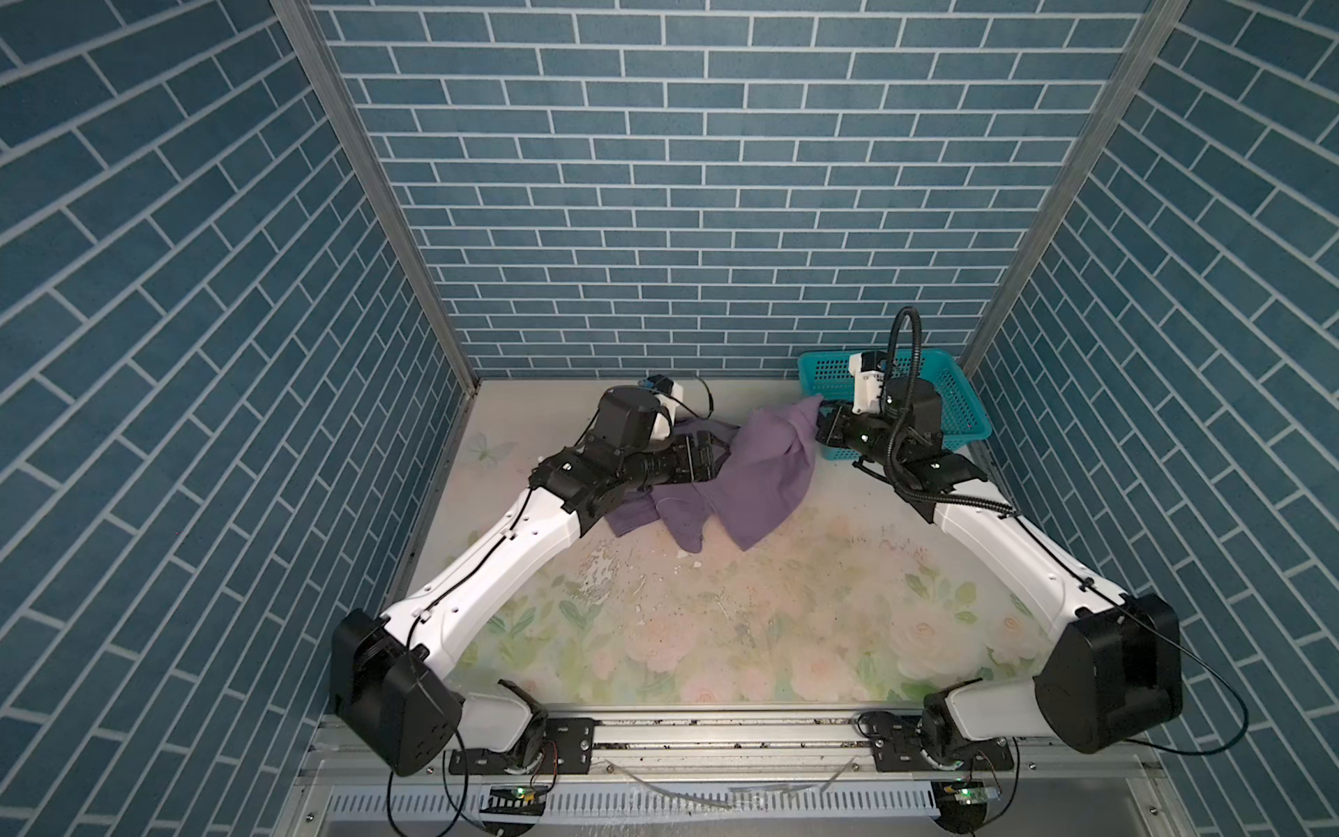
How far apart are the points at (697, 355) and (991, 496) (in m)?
0.77
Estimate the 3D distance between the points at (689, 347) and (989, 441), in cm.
72.0
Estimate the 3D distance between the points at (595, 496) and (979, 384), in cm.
102.7
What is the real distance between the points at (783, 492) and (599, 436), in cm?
44.8
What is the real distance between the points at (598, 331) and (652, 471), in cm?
62.4
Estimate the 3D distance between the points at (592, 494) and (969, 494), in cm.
41.0
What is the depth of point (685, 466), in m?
0.66
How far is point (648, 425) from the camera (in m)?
0.59
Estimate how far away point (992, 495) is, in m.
0.56
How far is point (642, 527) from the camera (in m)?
0.98
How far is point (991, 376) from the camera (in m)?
1.15
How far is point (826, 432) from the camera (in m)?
0.73
